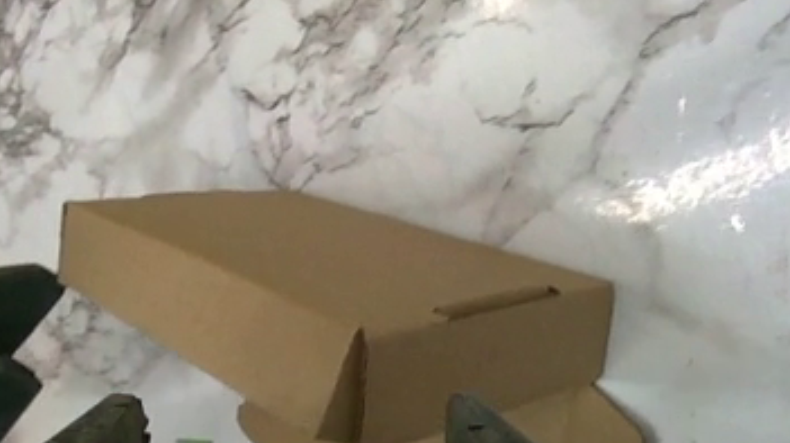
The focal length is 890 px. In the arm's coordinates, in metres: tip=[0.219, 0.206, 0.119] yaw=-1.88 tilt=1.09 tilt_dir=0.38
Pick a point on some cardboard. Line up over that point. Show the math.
Cardboard: at (345, 318)
Spot straight below the gripper: (637, 345)
Gap right in the picture ≈ -0.013 m
Gap up in the picture ≈ 0.014 m
Picture right, in the arm's axes = (cos(yaw), sin(yaw)) = (cos(-1.88), sin(-1.88)) = (-0.304, -0.953)
Picture up, in the arm's axes = (-sin(yaw), cos(yaw)) = (0.953, -0.304)
Move = gap right × picture right + gap up × picture up = -0.013 × (-0.304, -0.953) + 0.014 × (0.953, -0.304) = (0.017, 0.008) m
New position = tip + move = (0.219, 0.206) + (0.017, 0.008) = (0.236, 0.214) m
Distance to move = √(0.017² + 0.008²) = 0.019 m
Lined up already (within 0.02 m)? 0.019 < 0.02, so yes
